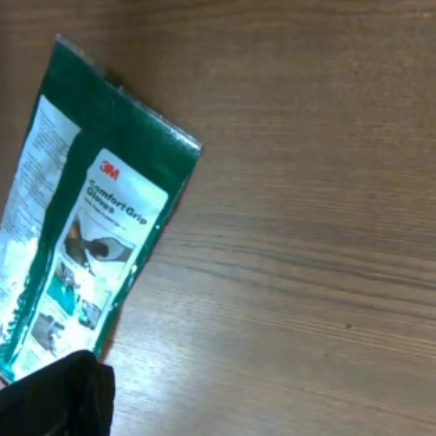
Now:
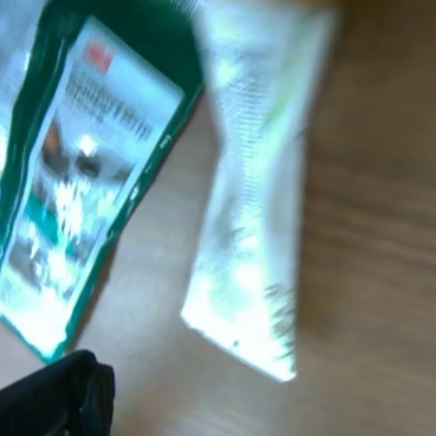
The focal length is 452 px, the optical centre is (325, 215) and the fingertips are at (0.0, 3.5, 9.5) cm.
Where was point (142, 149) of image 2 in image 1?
[139, 236]
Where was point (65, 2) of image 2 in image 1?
[87, 138]
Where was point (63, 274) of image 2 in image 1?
[75, 339]
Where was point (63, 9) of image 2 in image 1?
[85, 142]
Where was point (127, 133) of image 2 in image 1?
[127, 226]
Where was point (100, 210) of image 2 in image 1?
[107, 284]
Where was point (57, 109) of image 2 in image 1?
[77, 211]
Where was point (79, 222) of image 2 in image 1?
[91, 296]
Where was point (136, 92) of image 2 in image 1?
[135, 195]
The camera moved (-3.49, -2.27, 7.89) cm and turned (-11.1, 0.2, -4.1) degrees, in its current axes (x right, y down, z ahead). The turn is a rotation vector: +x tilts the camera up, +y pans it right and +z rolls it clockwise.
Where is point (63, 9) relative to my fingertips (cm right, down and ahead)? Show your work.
Same point in image 1: (85, 142)
Lens distortion: small, but there's too little parallax to triangulate reliably
Depth ≈ 22.3 cm
Right of the camera ≈ -13.1 cm
Down from the camera ≈ -10.3 cm
Offset = (right, down, depth) - fingertips = (-13.1, -10.3, 22.3) - (0.0, 3.5, 9.5) = (-13.1, -13.8, 12.8) cm
Would closing now pinch that exact spot? no
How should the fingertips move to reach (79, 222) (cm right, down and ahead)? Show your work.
Same point in image 1: (91, 296)
Lens distortion: small
With the camera's turn undone = (91, 296) rotated by (11.1, -0.2, 4.1) degrees = (90, 191)
Parallax in y = 191 - 222 = -31 px
Pixels from centre = 191 - 215 = -24 px
Depth = (focal length × move down - pixels from centre × move ahead) / parallax = (452 × (-2.27) - (-24) × 7.89) / (-31) = (-1026.04 - (-189.36)) / (-31) = -836.68 / (-31) = 27.0 cm
Right of the camera = (x - centre x) × depth / focal length = (79 - 325) × 27.0 / 452 = -14.7 cm
Down from the camera = (y - centre y) × depth / focal length = (222 - 215) × 27.0 / 452 = 0.4 cm
Offset = (right, down, depth) - fingertips = (-14.7, 0.4, 27.0) - (0.0, 3.5, 9.5) = (-14.7, -3.1, 17.5) cm
Would closing now pinch that exact spot? no
